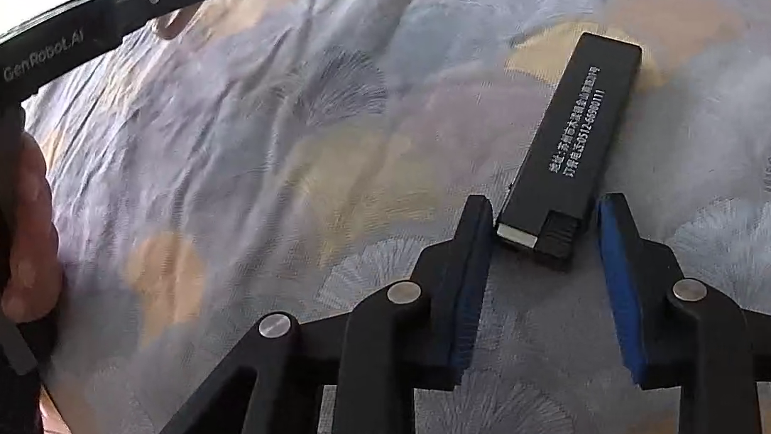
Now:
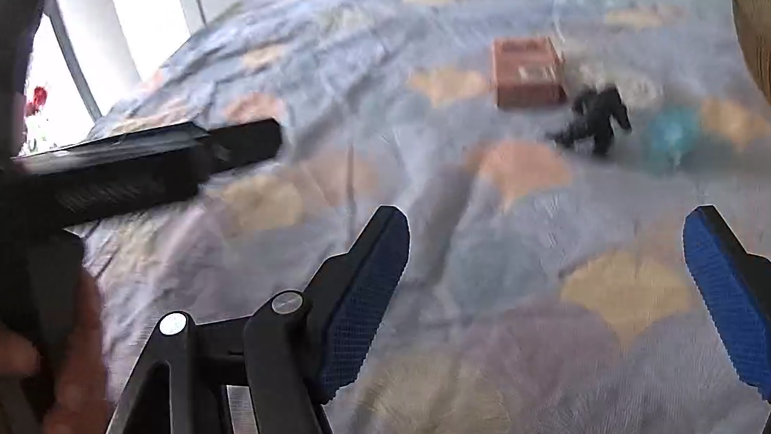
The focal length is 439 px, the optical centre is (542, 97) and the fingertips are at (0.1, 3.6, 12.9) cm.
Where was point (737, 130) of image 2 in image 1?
out of view
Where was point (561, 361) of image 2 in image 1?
[498, 132]
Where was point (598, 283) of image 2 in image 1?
[553, 51]
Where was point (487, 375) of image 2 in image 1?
[417, 147]
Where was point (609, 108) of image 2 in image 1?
out of view
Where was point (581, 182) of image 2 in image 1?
out of view
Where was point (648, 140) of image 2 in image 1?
out of view
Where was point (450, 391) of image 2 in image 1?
[376, 165]
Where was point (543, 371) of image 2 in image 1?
[477, 142]
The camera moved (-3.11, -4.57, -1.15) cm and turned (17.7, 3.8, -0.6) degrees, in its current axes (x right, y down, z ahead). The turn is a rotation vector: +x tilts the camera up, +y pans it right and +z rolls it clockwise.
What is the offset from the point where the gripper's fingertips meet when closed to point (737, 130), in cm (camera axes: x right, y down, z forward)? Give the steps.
In image 1: out of view, so can't triangulate
Depth by eye ≈ 26.1 cm
Right of the camera ≈ 12.5 cm
Down from the camera ≈ 2.1 cm
From the fingertips = (right, down, depth) − fingertips = (12.5, 2.1, 26.1) − (0.1, 3.6, 12.9) = (12.4, -1.5, 13.2) cm
Is that point where the fingertips would close? no
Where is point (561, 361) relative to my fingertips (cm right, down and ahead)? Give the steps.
In image 1: (498, 132)
Lens distortion: large, but it mostly cancels out here
Without the rotation = (498, 132) rotated by (-17.7, -3.8, 0.6) degrees = (462, 277)
Shift in x = 462 − 561 = -99 px
Pixels from centre = 462 − 542 = -80 px
Depth = (focal length × move right − pixels from centre × move ahead) ÷ shift = (439 × (-3.11) − (-80) × (-1.15)) ÷ (-99) = (-1365.29 − 92) ÷ (-99) = -1457.29 ÷ (-99) = 14.7 cm
Right of the camera ≈ 0.7 cm
Down from the camera ≈ 10.1 cm
From the fingertips = (right, down, depth) − fingertips = (0.7, 10.1, 14.7) − (0.1, 3.6, 12.9) = (0.6, 6.5, 1.8) cm
Is that point where the fingertips would close? no
